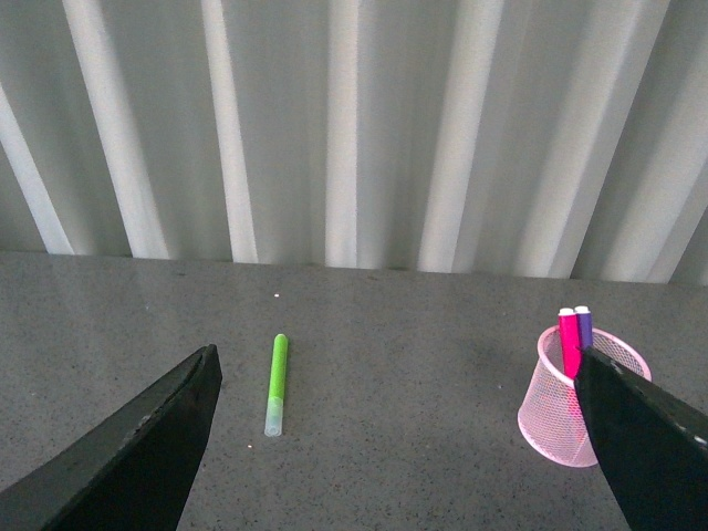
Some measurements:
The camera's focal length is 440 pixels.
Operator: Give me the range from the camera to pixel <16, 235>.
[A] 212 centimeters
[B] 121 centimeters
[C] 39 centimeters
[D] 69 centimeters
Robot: D
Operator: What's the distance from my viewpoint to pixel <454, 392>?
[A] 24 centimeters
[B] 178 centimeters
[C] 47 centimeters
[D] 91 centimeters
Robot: C
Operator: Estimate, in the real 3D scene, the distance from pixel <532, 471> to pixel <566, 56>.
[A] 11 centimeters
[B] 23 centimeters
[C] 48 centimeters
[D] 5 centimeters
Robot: C
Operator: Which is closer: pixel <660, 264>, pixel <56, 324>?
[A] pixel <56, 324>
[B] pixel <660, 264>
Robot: A
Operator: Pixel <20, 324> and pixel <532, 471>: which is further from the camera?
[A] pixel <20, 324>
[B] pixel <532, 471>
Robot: A
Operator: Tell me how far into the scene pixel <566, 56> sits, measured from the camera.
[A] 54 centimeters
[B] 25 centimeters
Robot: A
